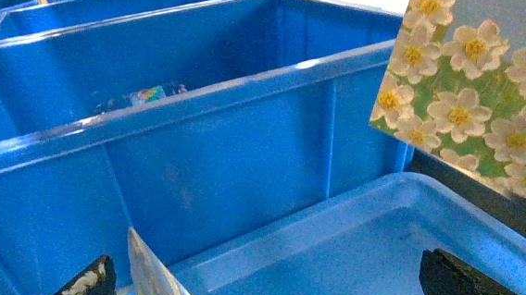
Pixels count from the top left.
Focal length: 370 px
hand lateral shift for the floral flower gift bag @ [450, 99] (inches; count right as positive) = +4.5
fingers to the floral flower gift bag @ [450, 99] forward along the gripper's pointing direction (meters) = 0.133
